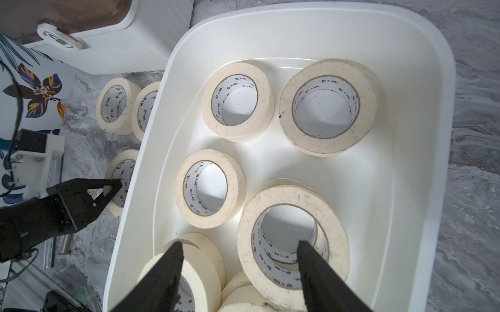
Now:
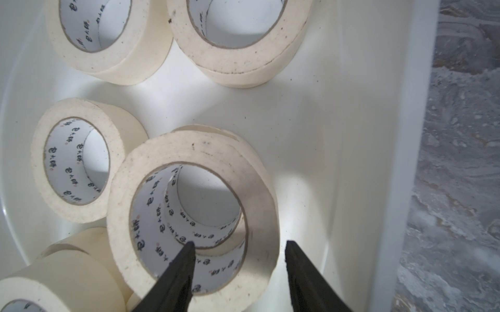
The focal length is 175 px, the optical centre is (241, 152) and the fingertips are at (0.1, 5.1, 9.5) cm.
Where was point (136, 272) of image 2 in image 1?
[251, 265]
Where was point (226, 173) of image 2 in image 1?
[318, 215]
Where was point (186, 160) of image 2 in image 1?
[294, 203]
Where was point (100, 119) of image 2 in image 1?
[225, 164]
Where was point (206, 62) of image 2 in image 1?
[301, 143]
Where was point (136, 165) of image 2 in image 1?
[261, 201]
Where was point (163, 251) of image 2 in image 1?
[262, 257]
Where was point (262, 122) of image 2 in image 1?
[330, 182]
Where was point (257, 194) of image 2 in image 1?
[337, 232]
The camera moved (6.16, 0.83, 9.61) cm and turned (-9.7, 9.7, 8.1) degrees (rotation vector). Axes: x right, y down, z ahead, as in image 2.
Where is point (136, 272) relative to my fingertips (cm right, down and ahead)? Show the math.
Match in image 1: (251, 265)
Lens distortion: small
With the camera's turn undone = (251, 265) rotated by (9.7, -9.7, -8.1) degrees = (234, 226)
Shift in x = 234 - 136 = 98 px
Pixels from centre = 234 - 241 = -7 px
Depth = (focal length × move right - pixels from centre × move ahead) / shift = (175 × 6.16 - (-7) × 9.61) / 98 = (1078 - (-67.27)) / 98 = 1145.27 / 98 = 11.7 cm
Right of the camera ≈ -7.1 cm
Down from the camera ≈ 7.5 cm
Offset = (right, down, depth) - fingertips = (-7.1, 7.5, 11.7) - (0.1, 5.1, 9.5) = (-7.2, 2.4, 2.2) cm
Would the fingertips close on that exact spot? no
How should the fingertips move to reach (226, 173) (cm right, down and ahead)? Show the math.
Match in image 1: (318, 215)
Lens distortion: small
With the camera's turn undone = (318, 215) rotated by (9.7, -9.7, -8.1) degrees = (288, 172)
Shift in x = 288 - 226 = 62 px
Pixels from centre = 288 - 241 = 47 px
Depth = (focal length × move right - pixels from centre × move ahead) / shift = (175 × 6.16 - 47 × 9.61) / 62 = (1078 - 451.67) / 62 = 626.33 / 62 = 10.1 cm
Right of the camera = (x - centre x) × depth / focal length = (226 - 241) × 10.1 / 175 = -0.9 cm
Down from the camera = (y - centre y) × depth / focal length = (173 - 152) × 10.1 / 175 = 1.2 cm
Offset = (right, down, depth) - fingertips = (-0.9, 1.2, 10.1) - (0.1, 5.1, 9.5) = (-1.0, -3.9, 0.6) cm
Would the fingertips close on that exact spot? no
